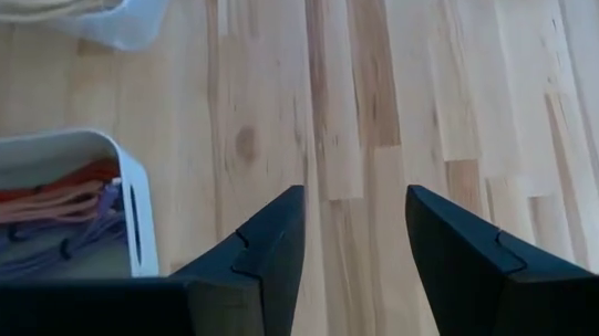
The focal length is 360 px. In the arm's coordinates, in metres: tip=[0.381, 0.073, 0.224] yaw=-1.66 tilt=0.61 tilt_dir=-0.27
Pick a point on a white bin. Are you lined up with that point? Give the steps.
White bin: at (16, 163)
Going straight down, the gripper lands at: (307, 216)
Offset right in the picture: about -0.226 m
Offset up in the picture: about 0.037 m
Picture right, in the arm's axes = (cos(yaw), sin(yaw)) = (cos(-1.66), sin(-1.66)) = (-0.089, -0.996)
Picture up, in the arm's axes = (-sin(yaw), cos(yaw)) = (0.996, -0.089)
Move = offset right * picture right + offset up * picture up = -0.226 * (-0.089, -0.996) + 0.037 * (0.996, -0.089) = (0.057, 0.222) m
Goal = tip + move = (0.381, 0.073) + (0.057, 0.222) = (0.438, 0.295) m
Length of the move = sqrt(0.057^2 + 0.222^2) = 0.229 m
Lined up (within 0.02 m)? 0.229 >= 0.02, so no
